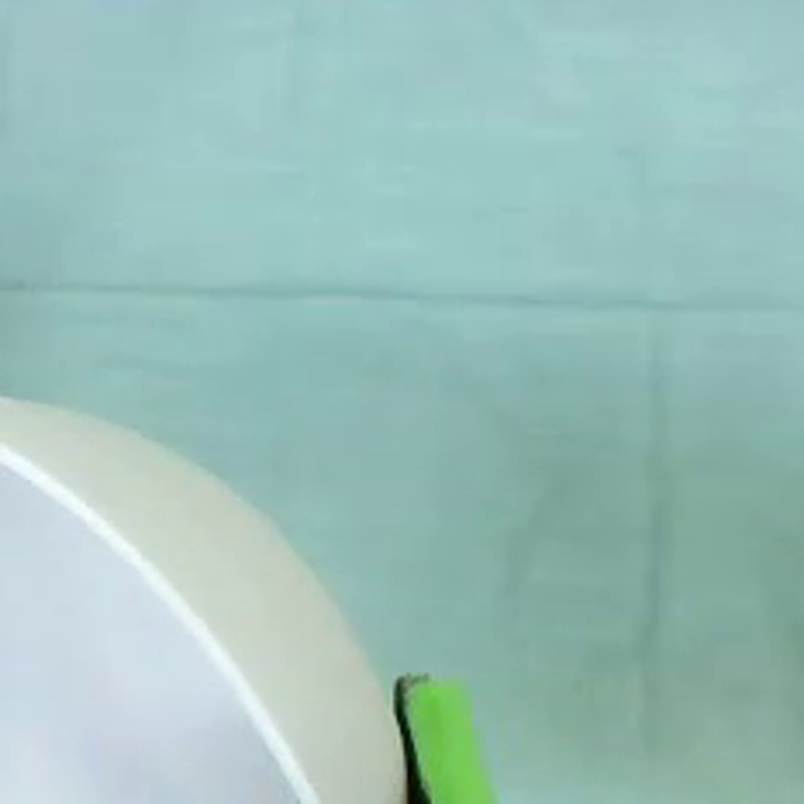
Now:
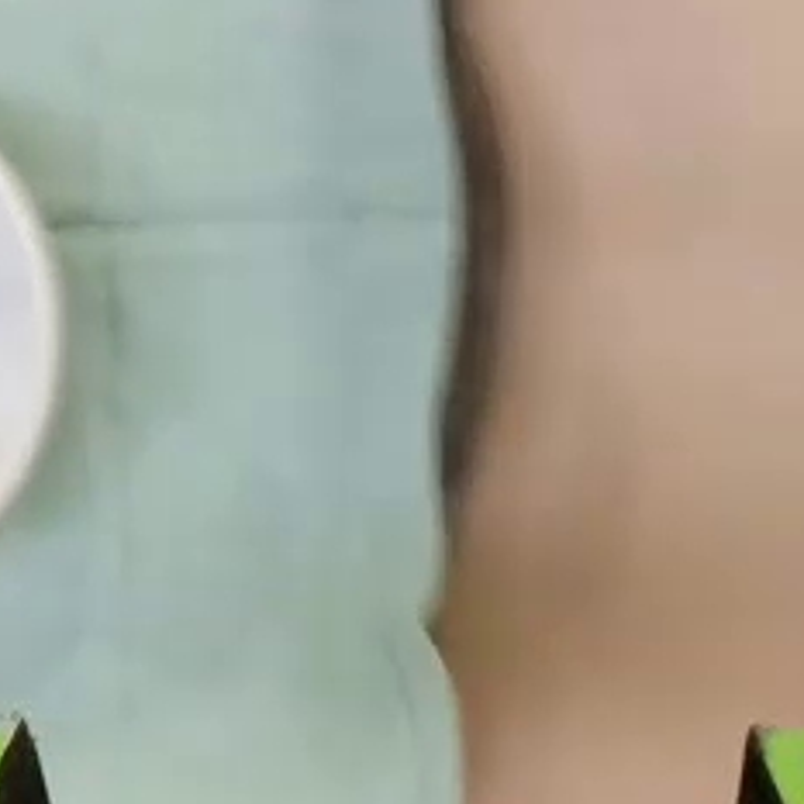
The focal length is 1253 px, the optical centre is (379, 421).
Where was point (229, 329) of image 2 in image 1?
[760, 404]
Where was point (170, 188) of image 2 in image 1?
[715, 279]
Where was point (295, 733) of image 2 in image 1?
[788, 754]
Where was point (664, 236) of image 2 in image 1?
out of view
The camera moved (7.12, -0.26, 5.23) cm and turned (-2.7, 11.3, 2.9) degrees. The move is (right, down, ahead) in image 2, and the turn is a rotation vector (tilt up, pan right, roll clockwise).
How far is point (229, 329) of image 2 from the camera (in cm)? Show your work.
Same point in image 1: (760, 404)
Lens distortion: too large to triangulate
Depth by eye ≈ 29.1 cm
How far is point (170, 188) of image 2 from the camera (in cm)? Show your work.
Same point in image 1: (715, 279)
Lens distortion: too large to triangulate
Depth by eye ≈ 28.7 cm
